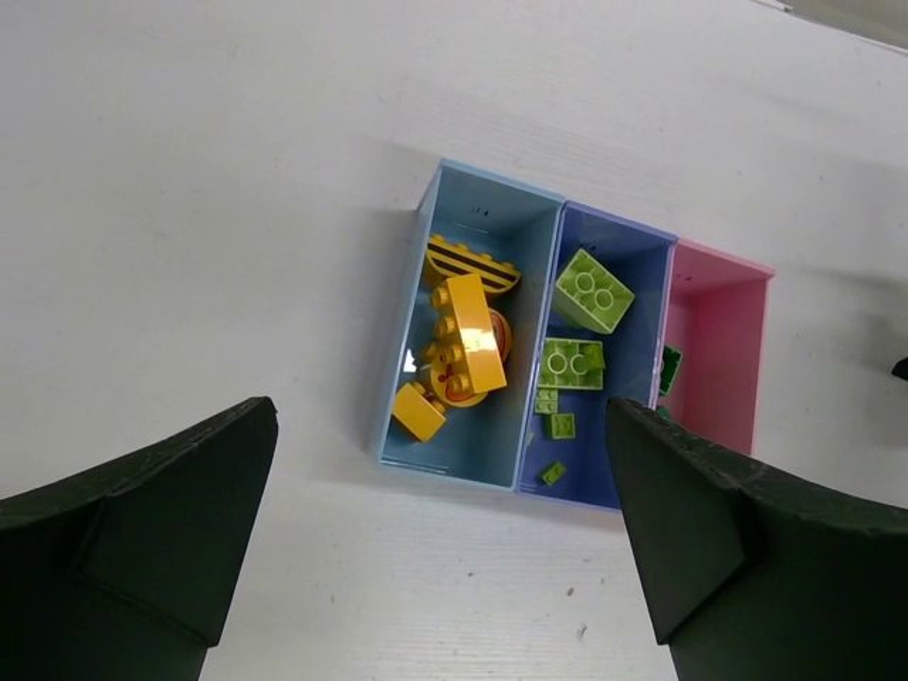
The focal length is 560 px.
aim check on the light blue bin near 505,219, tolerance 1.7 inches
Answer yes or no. no
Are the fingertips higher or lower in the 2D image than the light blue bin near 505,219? lower
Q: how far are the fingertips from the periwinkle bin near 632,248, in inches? 9.7
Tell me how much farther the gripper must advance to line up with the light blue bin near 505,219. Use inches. 7.8
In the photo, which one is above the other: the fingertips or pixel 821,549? the fingertips
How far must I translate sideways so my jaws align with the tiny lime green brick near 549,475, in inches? 2.6 to the right
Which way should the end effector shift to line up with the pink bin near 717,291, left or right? right
